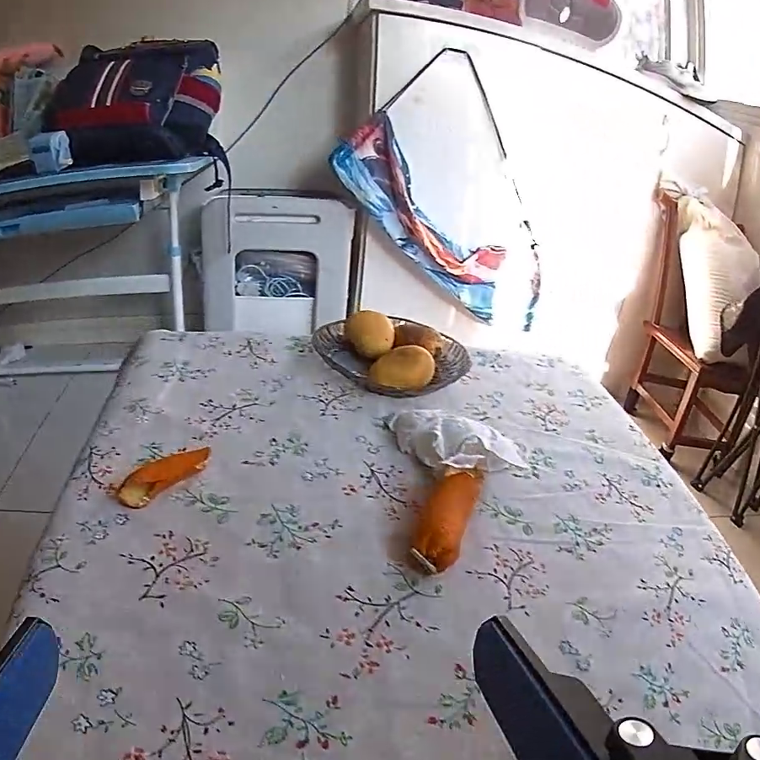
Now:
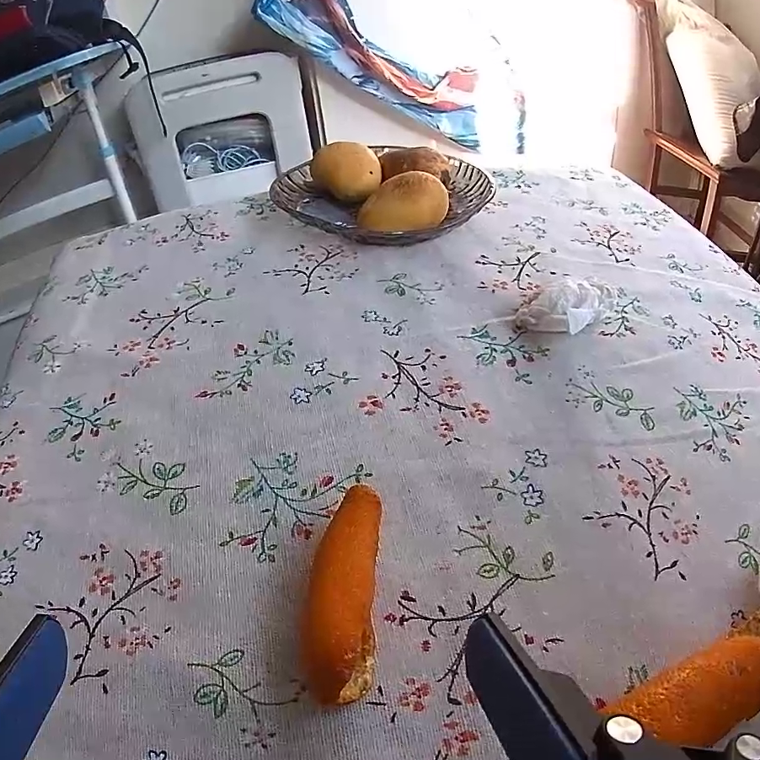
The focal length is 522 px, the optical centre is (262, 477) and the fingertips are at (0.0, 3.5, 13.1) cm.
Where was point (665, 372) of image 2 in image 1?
[552, 504]
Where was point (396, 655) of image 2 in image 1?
[339, 615]
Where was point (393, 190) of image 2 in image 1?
[396, 357]
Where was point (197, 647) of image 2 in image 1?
[224, 592]
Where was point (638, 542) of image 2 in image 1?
[499, 590]
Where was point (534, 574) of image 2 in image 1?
[428, 593]
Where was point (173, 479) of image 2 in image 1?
[220, 504]
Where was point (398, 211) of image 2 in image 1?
[396, 372]
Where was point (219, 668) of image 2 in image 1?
[235, 604]
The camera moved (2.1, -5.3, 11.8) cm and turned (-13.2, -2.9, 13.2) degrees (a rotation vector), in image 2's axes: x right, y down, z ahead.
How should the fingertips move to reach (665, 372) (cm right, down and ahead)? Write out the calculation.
In image 1: (552, 504)
Lens distortion: too large to triangulate
Estimated depth ≈ 18.6 cm
Right of the camera ≈ 18.8 cm
Down from the camera ≈ -4.9 cm
From the fingertips = (right, down, depth) − fingertips = (18.8, -4.9, 18.6) − (0.0, 3.5, 13.1) = (18.8, -8.4, 5.5) cm
Would the fingertips close on that exact spot? no
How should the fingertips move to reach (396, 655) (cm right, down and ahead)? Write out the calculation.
In image 1: (339, 615)
Lens distortion: small
Corrected for the turn = (339, 615) rotated by (13.2, 2.9, -13.2) degrees = (379, 470)
Disparity in y = 470 − 655 = -185 px
Pixels from centre = 470 − 477 = -7 px
Depth = (focal length × move down − pixels from centre × move ahead) / disparity = (522 × (-5.3) − (-7) × 11.8) / (-185) = (-2766.6 − (-82.6)) / (-185) = -2684 / (-185) = 14.5 cm
Right of the camera ≈ 4.0 cm
Down from the camera ≈ 5.3 cm
From the fingertips = (right, down, depth) − fingertips = (4.0, 5.3, 14.5) − (0.0, 3.5, 13.1) = (4.0, 1.8, 1.4) cm
Would the fingertips close on that exact spot? no
